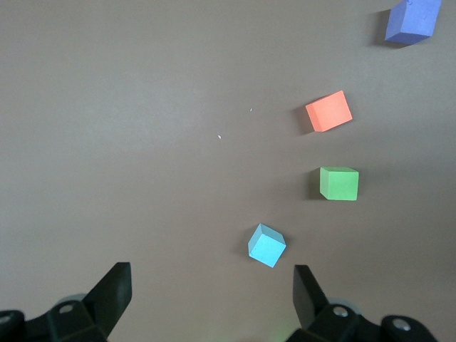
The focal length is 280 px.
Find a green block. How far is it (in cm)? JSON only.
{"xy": [338, 181], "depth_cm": 55.5}
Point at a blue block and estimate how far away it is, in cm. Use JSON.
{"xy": [266, 244], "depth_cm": 58.7}
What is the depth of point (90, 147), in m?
0.62
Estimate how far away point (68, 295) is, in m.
0.69
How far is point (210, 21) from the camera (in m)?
0.57
